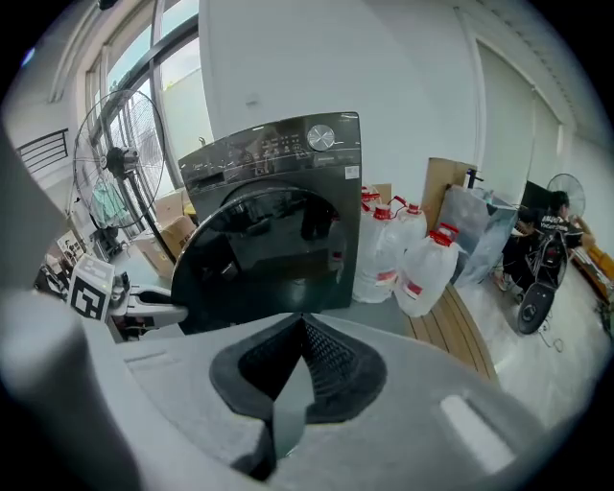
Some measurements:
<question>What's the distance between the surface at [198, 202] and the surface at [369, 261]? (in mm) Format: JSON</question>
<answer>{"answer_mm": 714}</answer>
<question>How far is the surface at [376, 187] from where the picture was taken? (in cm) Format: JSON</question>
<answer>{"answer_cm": 104.1}</answer>
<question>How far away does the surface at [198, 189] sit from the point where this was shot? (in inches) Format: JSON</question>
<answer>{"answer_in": 16.5}</answer>
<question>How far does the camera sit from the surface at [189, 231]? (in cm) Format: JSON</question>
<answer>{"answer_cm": 114.6}</answer>
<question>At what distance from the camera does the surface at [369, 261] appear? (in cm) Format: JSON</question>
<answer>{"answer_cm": 58.1}</answer>
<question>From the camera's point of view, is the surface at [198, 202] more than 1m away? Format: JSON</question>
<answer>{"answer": false}</answer>
